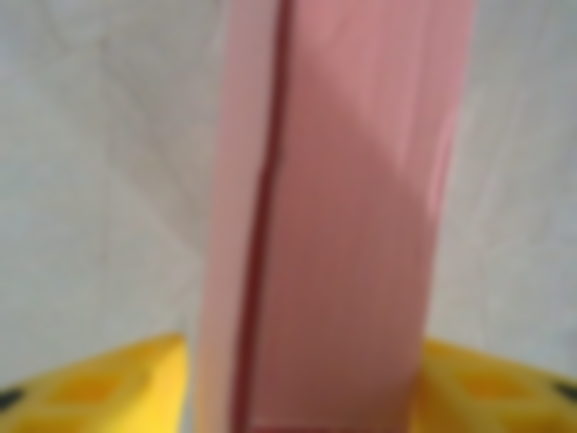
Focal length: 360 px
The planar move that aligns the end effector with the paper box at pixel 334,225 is 0.008 metres right and 0.043 metres up.
